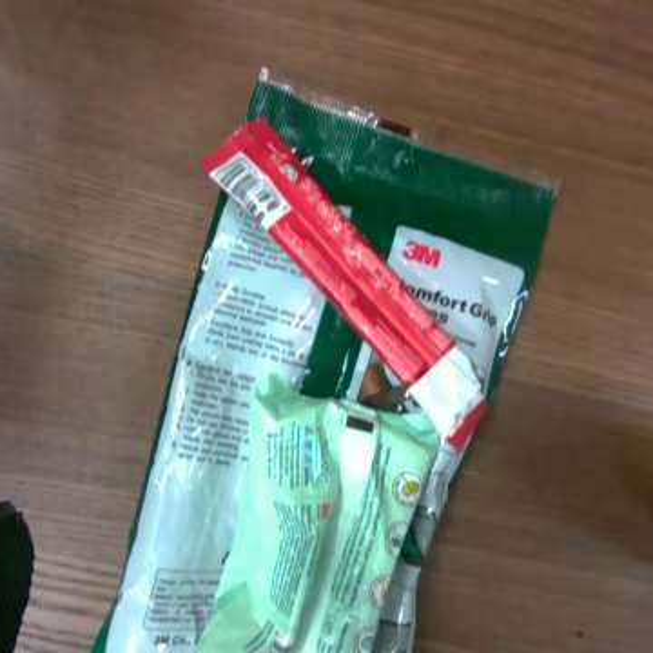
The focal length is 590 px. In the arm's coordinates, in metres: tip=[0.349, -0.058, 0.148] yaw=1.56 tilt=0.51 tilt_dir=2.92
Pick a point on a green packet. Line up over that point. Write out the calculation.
Green packet: pixel (340, 454)
Going straight down, the gripper lands at: (323, 432)
Offset right in the image ≈ 0.006 m
Offset up in the image ≈ -0.009 m
Image right, in the arm's axes = (cos(yaw), sin(yaw)) = (cos(1.56), sin(1.56)) = (0.011, 1.000)
Image up, in the arm's axes = (-sin(yaw), cos(yaw)) = (-1.000, 0.011)
Move = offset right × image right + offset up × image up = 0.006 × (0.011, 1.000) + (-0.009) × (-1.000, 0.011) = (0.009, 0.006) m
Goal = tip + move = (0.349, -0.058) + (0.009, 0.006) = (0.358, -0.052) m
Length of the move = √(0.009² + 0.006²) = 0.011 m
Lined up before moving (within 0.02 m)? 0.011 < 0.02, so yes
